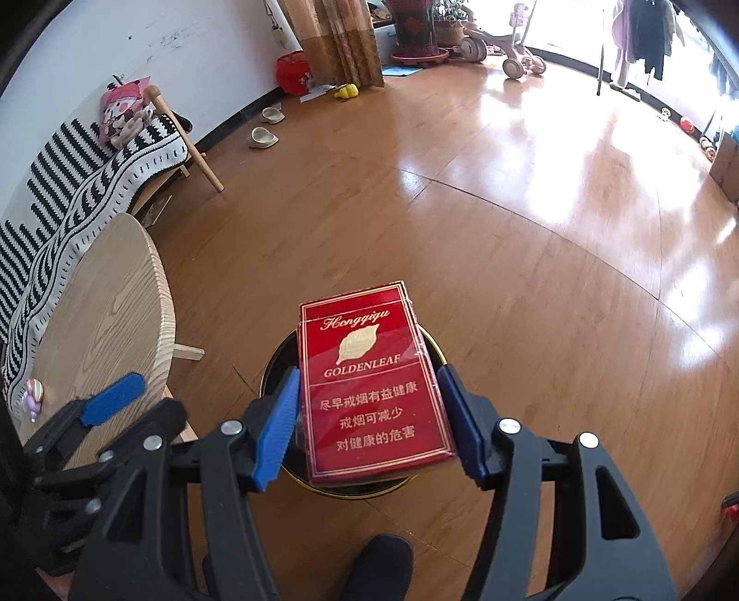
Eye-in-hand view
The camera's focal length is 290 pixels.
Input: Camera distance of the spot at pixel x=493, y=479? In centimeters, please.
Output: 6.2 cm
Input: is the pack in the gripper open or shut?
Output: the pack is shut.
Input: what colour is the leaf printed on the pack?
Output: gold
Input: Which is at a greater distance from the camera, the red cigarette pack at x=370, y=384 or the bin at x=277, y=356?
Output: the bin
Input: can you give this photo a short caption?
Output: gripper holding a cigarette pack over a bin
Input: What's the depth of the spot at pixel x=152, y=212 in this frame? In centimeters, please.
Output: 127.5 cm
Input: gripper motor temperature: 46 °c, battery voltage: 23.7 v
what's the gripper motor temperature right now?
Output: 46 °c
